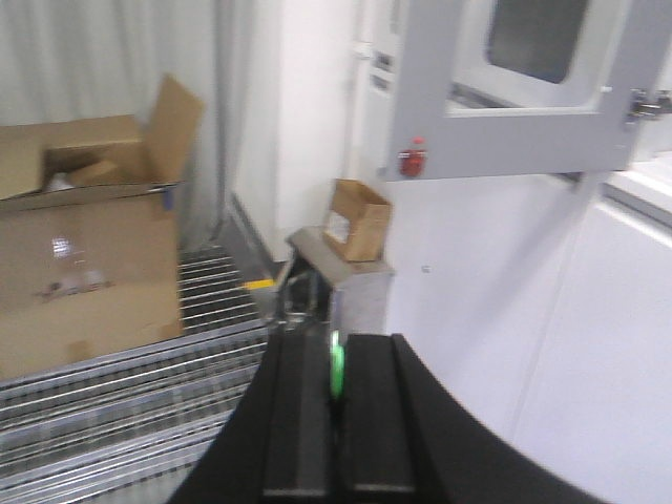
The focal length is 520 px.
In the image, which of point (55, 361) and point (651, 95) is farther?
point (55, 361)

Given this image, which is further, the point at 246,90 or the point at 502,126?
the point at 246,90

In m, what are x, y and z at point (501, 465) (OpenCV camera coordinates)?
(0.023, 0.032, 0.072)

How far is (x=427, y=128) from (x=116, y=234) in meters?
0.83

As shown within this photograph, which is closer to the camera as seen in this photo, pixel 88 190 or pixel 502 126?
pixel 502 126

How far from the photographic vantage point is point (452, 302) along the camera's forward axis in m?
1.31

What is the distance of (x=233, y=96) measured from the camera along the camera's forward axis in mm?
1725

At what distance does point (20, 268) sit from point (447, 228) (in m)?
0.99

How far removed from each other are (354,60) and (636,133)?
1032 millimetres

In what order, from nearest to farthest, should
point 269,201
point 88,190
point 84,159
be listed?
point 88,190 → point 84,159 → point 269,201

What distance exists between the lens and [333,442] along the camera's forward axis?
85 millimetres

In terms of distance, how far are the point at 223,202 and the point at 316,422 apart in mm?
1848

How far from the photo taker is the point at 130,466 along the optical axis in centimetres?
124.7

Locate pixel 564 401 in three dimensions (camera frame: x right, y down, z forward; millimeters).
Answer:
(443, 320, 1009)

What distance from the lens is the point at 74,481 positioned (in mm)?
1199

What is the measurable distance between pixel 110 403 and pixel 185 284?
469 mm

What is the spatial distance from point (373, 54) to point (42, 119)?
3.421 feet

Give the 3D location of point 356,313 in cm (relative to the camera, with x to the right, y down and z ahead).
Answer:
(6.7, 23.8, 159.2)

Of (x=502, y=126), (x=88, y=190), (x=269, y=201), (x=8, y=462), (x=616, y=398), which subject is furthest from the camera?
(x=269, y=201)

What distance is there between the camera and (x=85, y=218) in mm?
1178

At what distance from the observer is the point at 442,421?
3.28 inches

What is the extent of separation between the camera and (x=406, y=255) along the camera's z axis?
1.50 meters

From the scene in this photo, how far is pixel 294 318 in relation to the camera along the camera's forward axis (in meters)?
1.74
